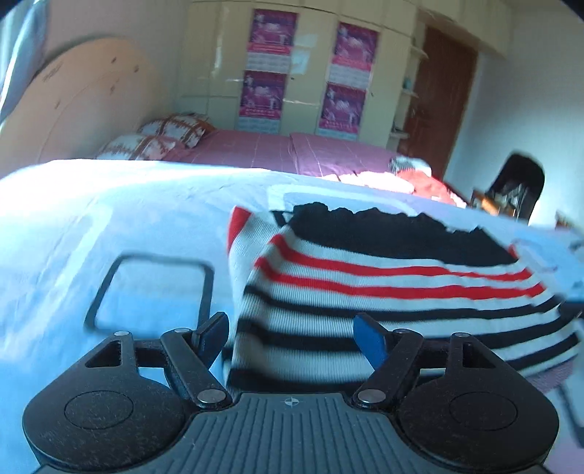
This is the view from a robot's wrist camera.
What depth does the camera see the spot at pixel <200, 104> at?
2.1 metres

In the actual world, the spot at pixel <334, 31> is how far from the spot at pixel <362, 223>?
2.4 metres

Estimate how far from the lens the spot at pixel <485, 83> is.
2.4 metres

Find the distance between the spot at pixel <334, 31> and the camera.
1.9 metres

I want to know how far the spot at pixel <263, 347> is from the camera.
0.2 metres

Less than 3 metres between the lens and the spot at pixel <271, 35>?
yes

